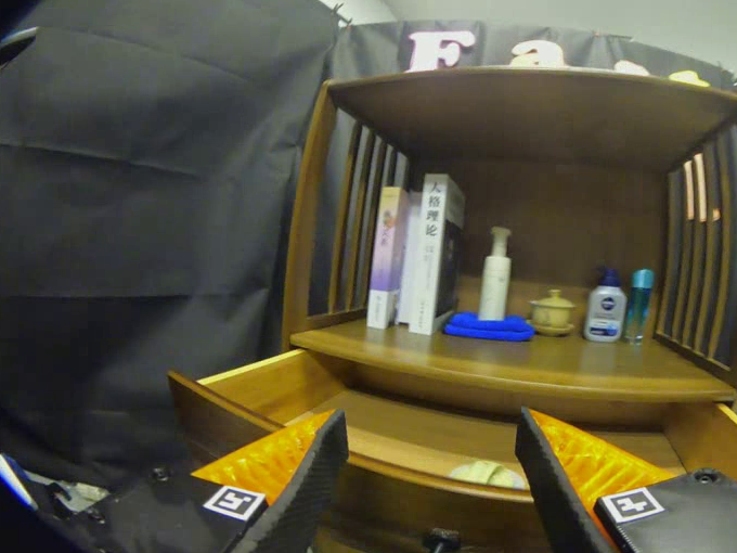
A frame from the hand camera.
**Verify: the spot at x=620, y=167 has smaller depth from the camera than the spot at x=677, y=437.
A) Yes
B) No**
B

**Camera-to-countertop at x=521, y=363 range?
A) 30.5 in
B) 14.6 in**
B

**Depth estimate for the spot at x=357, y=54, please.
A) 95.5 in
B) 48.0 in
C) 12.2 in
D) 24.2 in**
B

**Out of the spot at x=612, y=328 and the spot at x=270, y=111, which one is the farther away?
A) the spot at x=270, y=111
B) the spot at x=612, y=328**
A

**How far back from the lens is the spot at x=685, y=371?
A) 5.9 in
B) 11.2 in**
B

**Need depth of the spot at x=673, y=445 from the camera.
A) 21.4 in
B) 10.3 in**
B

